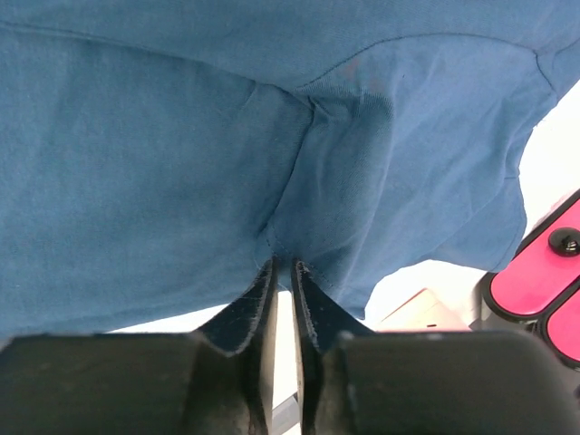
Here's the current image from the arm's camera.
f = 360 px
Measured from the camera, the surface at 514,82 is 20 cm away.
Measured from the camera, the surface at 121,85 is 11 cm away.
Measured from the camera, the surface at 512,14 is 16 cm away.
